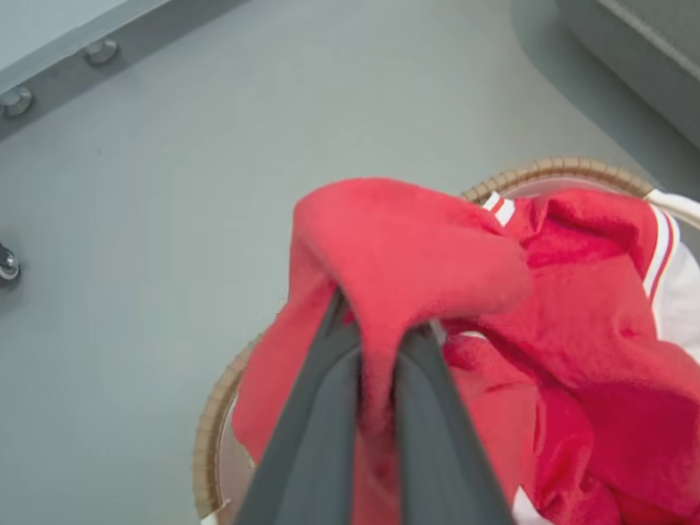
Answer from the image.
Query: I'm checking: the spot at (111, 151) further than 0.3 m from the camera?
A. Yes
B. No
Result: A. Yes
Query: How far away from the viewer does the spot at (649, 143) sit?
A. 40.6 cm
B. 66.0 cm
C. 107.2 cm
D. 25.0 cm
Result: A. 40.6 cm
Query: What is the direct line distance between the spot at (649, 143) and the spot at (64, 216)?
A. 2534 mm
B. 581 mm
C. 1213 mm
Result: B. 581 mm
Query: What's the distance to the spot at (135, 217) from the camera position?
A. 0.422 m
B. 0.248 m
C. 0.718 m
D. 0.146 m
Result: A. 0.422 m
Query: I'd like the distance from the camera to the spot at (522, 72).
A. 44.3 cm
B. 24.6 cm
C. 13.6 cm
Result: A. 44.3 cm
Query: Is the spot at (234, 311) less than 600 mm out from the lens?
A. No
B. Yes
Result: B. Yes
